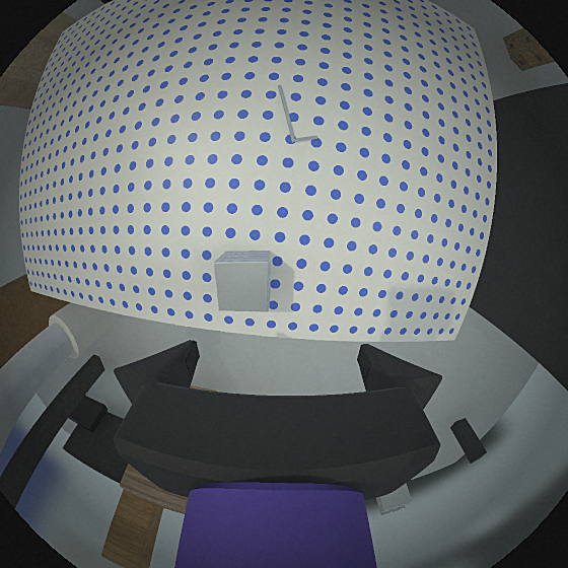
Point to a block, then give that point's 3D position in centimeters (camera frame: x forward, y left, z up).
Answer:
(243,280), at (17.5, 3.2, 0.3)

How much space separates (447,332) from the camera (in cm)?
25.4

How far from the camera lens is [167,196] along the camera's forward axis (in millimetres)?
188

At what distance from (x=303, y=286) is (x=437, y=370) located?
1802 mm

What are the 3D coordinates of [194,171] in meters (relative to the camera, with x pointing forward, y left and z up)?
(0.181, 0.087, 0.109)

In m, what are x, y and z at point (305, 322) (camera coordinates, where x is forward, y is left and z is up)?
(0.240, -0.024, -0.042)

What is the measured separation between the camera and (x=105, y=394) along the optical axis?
1468 mm

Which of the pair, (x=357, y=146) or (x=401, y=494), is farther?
(x=401, y=494)

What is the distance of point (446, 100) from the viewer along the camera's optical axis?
142mm

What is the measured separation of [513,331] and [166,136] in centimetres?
67.3

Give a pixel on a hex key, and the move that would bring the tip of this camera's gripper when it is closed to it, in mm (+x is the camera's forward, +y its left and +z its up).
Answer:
[289, 121], offset (31, -9, 194)

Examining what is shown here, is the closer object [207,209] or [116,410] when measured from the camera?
[207,209]

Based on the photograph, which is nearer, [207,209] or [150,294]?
[207,209]

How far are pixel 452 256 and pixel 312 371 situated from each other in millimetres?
1224

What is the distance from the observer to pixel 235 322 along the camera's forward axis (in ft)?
0.783

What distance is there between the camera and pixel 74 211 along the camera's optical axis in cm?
18.3

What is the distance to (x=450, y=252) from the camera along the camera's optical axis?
0.211m

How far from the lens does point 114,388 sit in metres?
1.422

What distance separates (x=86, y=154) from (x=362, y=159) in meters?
0.327
